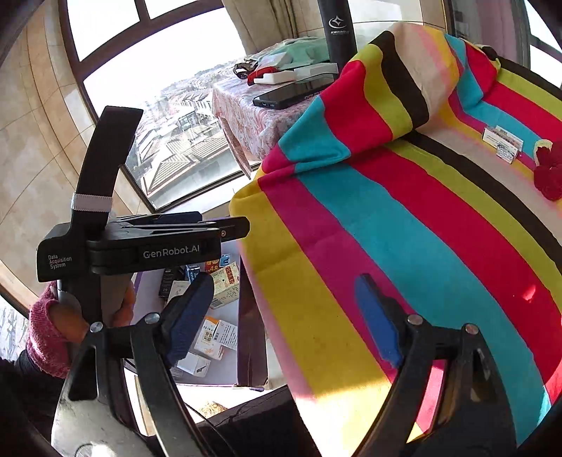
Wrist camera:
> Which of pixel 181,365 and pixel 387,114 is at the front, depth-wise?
pixel 387,114
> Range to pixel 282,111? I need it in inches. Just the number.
9.5
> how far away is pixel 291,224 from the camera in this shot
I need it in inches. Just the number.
7.9
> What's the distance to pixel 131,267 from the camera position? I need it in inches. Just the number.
3.6
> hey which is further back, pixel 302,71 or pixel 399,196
pixel 302,71
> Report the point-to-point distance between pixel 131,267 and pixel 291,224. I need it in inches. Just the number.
5.6
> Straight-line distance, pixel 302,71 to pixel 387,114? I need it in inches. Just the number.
9.0
